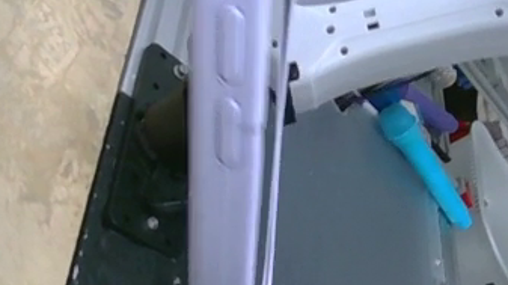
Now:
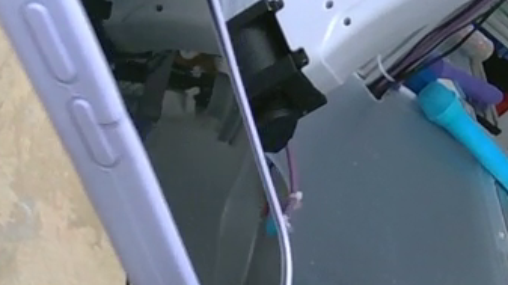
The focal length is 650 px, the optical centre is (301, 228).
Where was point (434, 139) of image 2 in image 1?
[389, 159]
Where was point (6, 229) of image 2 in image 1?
out of view
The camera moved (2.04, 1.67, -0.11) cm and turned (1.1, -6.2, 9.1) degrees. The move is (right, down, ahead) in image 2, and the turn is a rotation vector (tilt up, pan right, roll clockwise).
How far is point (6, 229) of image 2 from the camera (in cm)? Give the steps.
Same point in image 1: out of view, so can't triangulate
Depth by eye ≈ 41.5 cm
